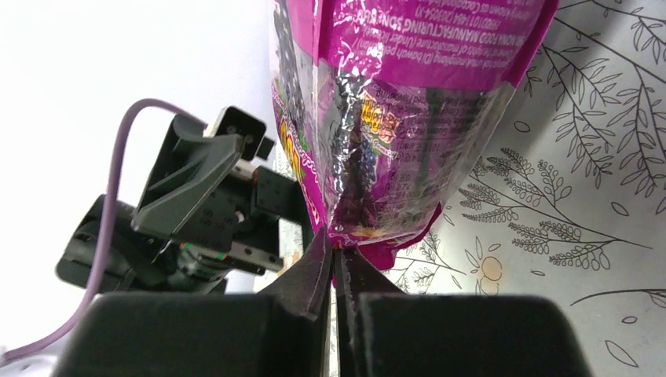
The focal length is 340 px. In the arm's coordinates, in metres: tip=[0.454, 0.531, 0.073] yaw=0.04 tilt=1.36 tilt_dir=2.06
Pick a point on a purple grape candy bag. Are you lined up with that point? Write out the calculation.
Purple grape candy bag: at (398, 71)
Going straight down, the gripper lands at: (441, 237)
Gap right in the picture ≈ 0.078 m (measured parallel to the ground, though from here the point appears left of the landing spot)
Gap up in the picture ≈ 0.032 m
Picture right, in the arm's axes = (cos(yaw), sin(yaw)) = (cos(0.04), sin(0.04)) = (0.999, 0.040)
Picture up, in the arm's axes = (-sin(yaw), cos(yaw)) = (-0.040, 0.999)
Move = gap right × picture right + gap up × picture up = 0.078 × (0.999, 0.040) + 0.032 × (-0.040, 0.999) = (0.077, 0.035) m
New position = tip + move = (0.454, 0.531) + (0.077, 0.035) = (0.531, 0.566) m
Length of the move = √(0.077² + 0.035²) = 0.085 m
Lined up (within 0.02 m)? 0.085 ≥ 0.02, so no
